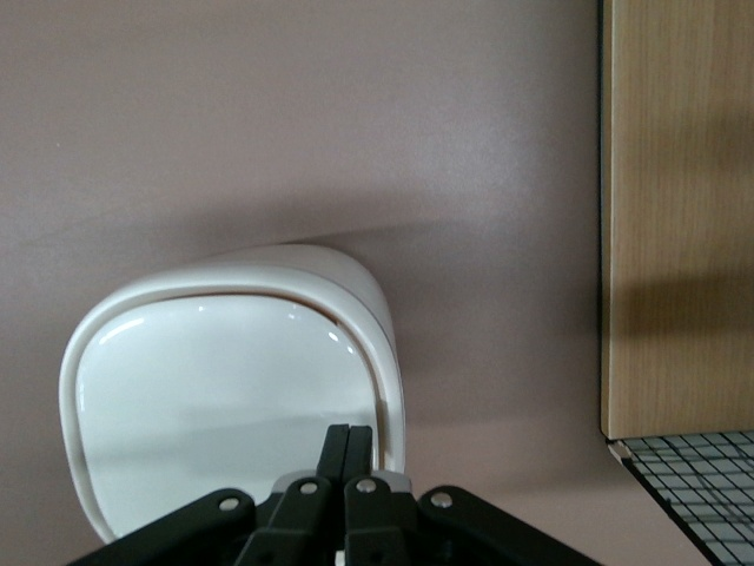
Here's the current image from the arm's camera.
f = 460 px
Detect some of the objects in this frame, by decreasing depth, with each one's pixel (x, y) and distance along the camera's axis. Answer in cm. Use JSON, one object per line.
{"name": "black wire mesh rack", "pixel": [705, 482], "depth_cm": 25.9}
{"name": "wooden cabinet", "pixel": [679, 74], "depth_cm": 25.7}

